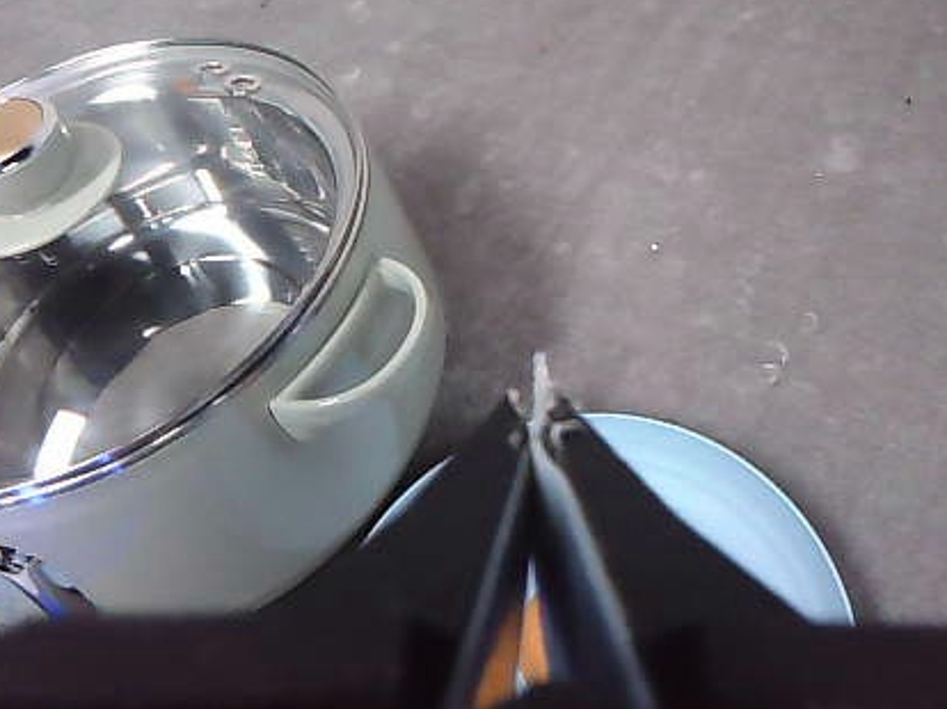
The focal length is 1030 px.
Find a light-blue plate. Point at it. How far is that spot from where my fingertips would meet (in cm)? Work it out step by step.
Where the fingertips would meet: pixel (534, 419), depth ≈ 13.4 cm
Light-blue plate: pixel (717, 492), depth ≈ 41.5 cm
Ahead = object depth − fingertip depth = 41.5 − 13.4 = 28.1 cm
Right of the fingertips ≈ 7.3 cm
Down from the fingertips ≈ 8.4 cm
Distance = √(ahead² + right² + down²) = √(28.1² + 7.3² + 8.4²) = 30.2 cm
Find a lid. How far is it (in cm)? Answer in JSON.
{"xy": [97, 248], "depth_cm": 50.8}
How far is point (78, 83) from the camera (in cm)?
47.9
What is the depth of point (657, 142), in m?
0.575
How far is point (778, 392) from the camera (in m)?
0.455
